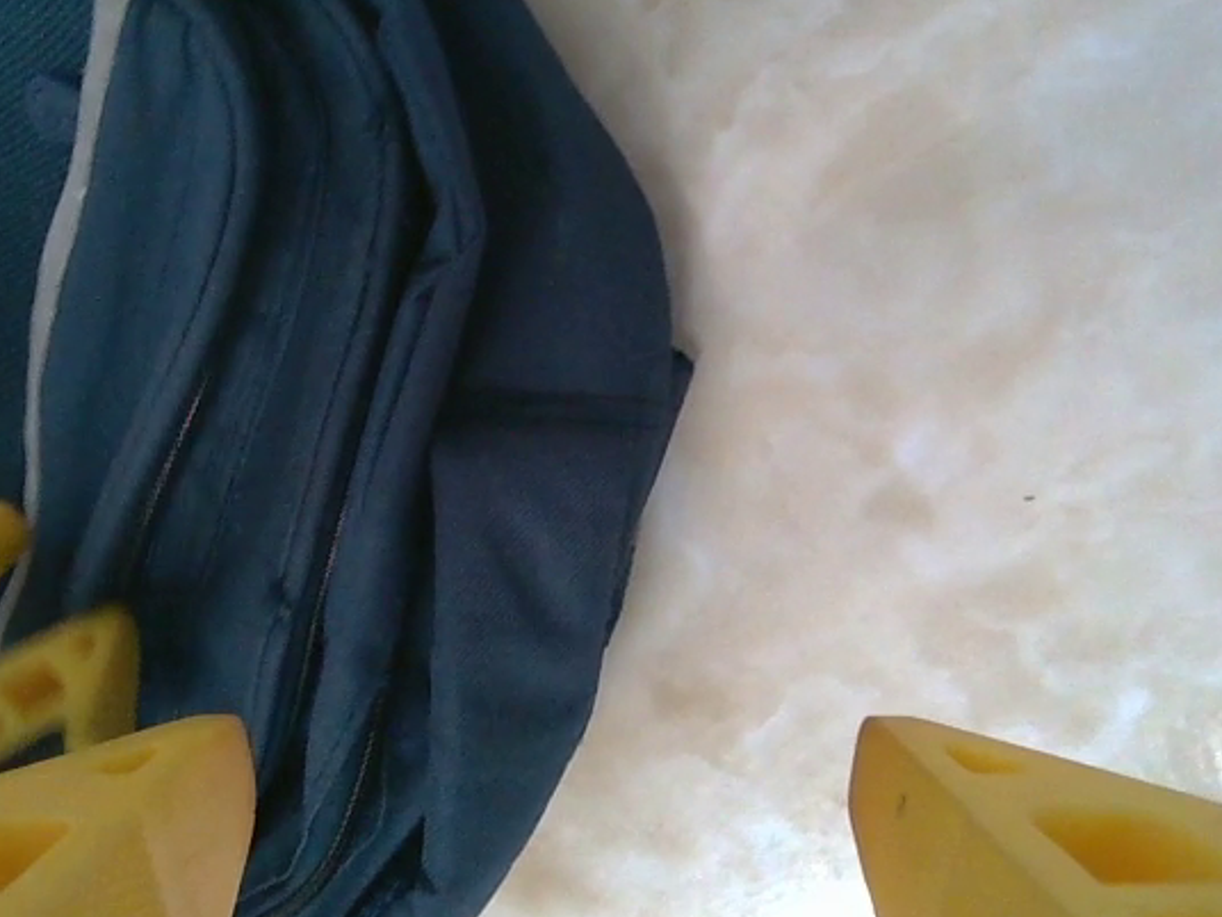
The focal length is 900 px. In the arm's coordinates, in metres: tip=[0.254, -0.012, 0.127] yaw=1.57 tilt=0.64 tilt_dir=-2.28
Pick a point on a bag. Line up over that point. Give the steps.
Bag: pixel (240, 242)
Spot straight below the gripper: (813, 559)
Gap right in the image ≈ -0.091 m
Gap up in the image ≈ 0.066 m
Image right, in the arm's axes = (cos(yaw), sin(yaw)) = (cos(1.57), sin(1.57)) = (0.001, 1.000)
Image up, in the arm's axes = (-sin(yaw), cos(yaw)) = (-1.000, 0.001)
Move = gap right * image right + gap up * image up = -0.091 * (0.001, 1.000) + 0.066 * (-1.000, 0.001) = (-0.066, -0.091) m
New position = tip + move = (0.254, -0.012) + (-0.066, -0.091) = (0.188, -0.103) m
Length of the move = sqrt((-0.066)^2 + (-0.091)^2) = 0.112 m
Lined up already (within 0.02 m)? 0.112 >= 0.02, so no
